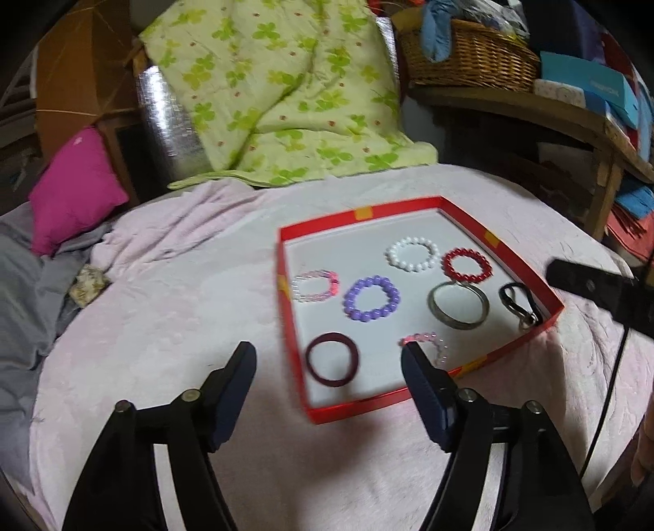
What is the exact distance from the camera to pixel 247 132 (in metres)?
0.704

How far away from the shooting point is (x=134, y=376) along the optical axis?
21.9cm

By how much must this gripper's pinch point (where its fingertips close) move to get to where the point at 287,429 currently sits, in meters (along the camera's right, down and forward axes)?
(-0.030, 0.083, 0.041)

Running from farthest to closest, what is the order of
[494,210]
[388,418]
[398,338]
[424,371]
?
1. [494,210]
2. [398,338]
3. [388,418]
4. [424,371]

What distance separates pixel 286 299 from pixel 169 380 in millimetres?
160

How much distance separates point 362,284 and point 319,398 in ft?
0.424

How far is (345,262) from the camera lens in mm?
305

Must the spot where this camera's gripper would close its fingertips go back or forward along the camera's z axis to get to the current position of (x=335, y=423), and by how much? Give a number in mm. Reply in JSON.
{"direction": "forward", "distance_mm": 41}

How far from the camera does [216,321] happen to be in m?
0.275

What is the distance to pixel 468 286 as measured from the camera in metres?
0.239

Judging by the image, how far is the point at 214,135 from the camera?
2.263 feet

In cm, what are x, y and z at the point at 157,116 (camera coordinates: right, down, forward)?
(-66.6, -64.9, 65.9)

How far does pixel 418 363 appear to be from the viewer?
9.2cm

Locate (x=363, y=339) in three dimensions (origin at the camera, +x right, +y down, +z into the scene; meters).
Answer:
(0.032, 0.052, 0.218)

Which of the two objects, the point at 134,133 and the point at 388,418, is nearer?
the point at 388,418

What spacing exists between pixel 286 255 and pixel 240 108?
0.660m

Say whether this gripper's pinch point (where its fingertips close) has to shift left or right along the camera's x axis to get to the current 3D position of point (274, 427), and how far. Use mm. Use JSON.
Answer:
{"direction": "left", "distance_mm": 42}

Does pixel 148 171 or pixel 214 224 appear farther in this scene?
pixel 148 171

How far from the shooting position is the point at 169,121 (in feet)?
2.259

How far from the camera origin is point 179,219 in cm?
46.7

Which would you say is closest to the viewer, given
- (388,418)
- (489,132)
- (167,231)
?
(388,418)

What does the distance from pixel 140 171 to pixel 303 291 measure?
3.032 feet

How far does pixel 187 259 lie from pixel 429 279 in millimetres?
407

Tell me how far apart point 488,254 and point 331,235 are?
0.732ft

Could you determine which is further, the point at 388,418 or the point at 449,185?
the point at 449,185

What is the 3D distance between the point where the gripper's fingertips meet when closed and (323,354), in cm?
8.5

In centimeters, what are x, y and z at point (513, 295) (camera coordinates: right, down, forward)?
(20.9, 1.7, 22.4)
